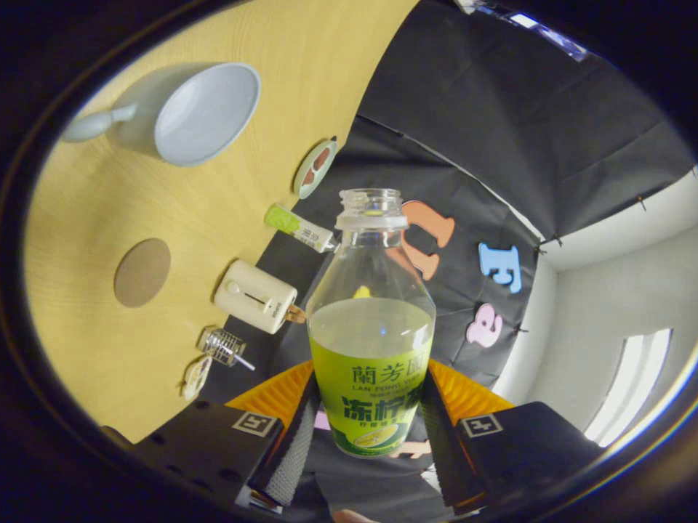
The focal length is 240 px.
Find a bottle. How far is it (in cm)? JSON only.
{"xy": [368, 307], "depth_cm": 9.9}
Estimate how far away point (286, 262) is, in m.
0.766
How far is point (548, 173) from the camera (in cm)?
80.1
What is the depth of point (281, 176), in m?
0.594
